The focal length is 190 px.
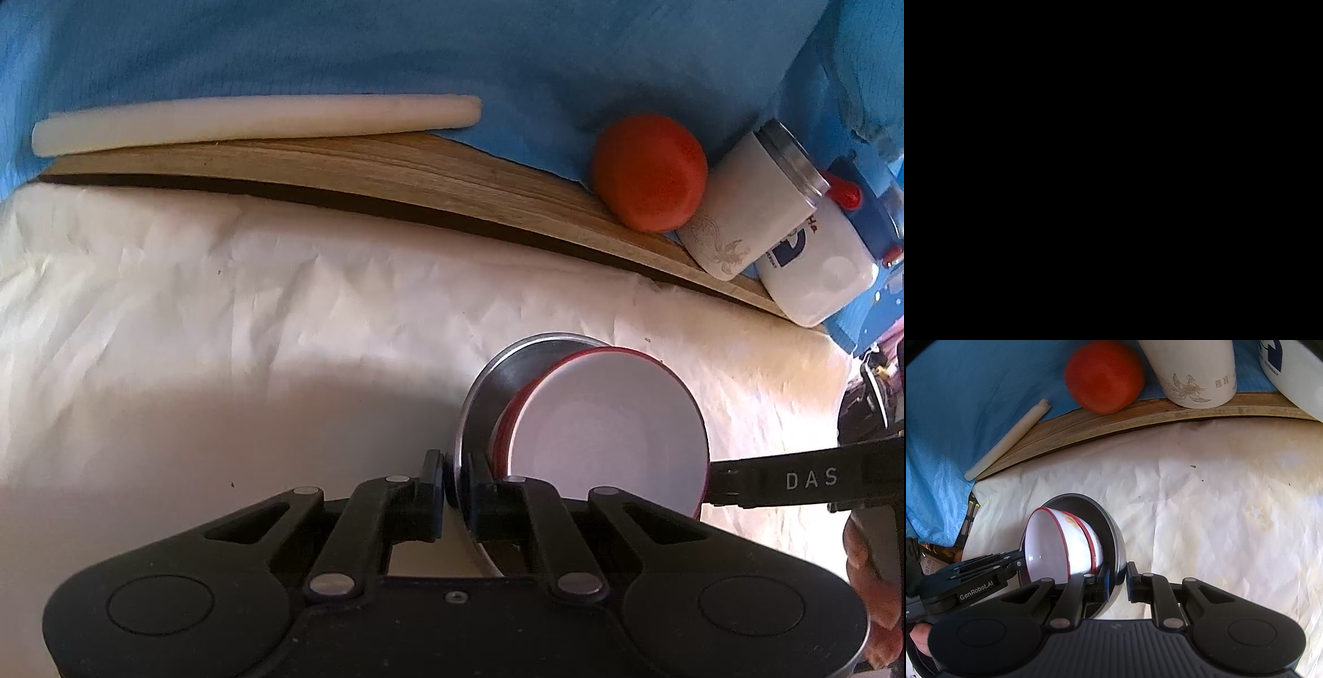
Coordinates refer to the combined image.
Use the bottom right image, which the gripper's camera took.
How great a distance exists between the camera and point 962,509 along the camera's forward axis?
0.996 ft

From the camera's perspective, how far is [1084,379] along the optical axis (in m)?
0.12

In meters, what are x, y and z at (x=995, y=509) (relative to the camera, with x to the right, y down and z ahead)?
(-0.247, -0.022, 0.336)

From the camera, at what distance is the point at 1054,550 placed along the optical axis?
150mm

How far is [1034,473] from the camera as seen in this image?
0.29 m

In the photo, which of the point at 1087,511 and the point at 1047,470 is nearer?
the point at 1087,511

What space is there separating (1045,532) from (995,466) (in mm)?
200

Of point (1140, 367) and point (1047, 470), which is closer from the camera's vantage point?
point (1140, 367)

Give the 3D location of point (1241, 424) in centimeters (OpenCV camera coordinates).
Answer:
(11.9, -9.2, 14.0)

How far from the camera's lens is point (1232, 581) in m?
0.13

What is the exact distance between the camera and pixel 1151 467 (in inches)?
7.74

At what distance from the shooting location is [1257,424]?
5.08 inches

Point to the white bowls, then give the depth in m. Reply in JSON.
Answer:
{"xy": [1052, 545], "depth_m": 0.151}

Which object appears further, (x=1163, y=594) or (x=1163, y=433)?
(x=1163, y=433)

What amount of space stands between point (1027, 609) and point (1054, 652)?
0.02 m

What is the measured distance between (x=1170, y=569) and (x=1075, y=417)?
18.2 centimetres

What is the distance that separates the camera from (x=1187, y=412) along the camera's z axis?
5.07 inches

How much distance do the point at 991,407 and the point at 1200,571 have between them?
0.34 m
